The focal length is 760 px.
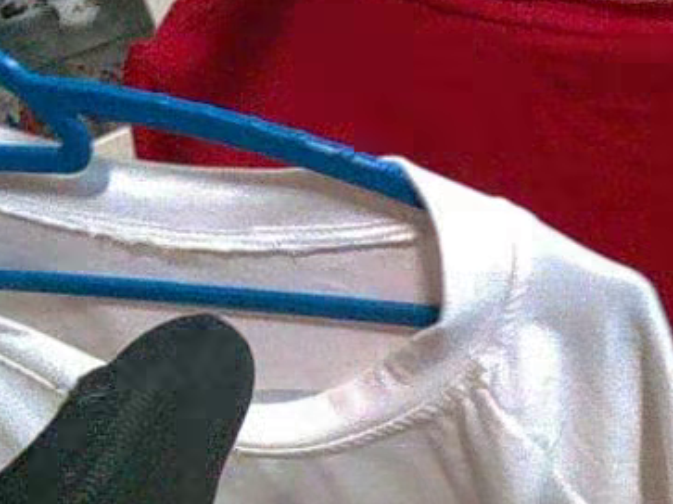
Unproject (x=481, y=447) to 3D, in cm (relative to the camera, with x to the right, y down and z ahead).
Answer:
(4.3, 5.8, 21.5)

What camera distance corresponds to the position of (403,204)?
20.0 centimetres

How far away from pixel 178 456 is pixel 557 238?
0.139 metres

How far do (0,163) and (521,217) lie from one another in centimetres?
14.3

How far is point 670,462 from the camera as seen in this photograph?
21.2 centimetres

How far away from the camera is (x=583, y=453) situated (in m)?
0.218

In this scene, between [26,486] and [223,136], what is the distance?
4.90 inches

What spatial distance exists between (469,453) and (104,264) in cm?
12.5

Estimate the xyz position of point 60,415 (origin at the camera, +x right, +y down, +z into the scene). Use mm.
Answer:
(-27, 17, 77)

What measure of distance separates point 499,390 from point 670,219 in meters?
0.111

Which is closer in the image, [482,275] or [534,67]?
[482,275]

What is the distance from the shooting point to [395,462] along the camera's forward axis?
0.231 meters

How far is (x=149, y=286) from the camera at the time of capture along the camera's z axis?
0.235 metres

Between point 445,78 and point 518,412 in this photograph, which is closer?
point 518,412

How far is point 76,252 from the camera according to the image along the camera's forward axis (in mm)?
239

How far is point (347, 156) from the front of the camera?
188 mm

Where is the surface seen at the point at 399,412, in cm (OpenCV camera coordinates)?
(1.9, 4.8, 21.9)

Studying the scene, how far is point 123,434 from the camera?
0.238ft

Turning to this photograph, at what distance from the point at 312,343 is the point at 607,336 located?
87 mm

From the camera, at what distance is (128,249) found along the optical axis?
0.234m
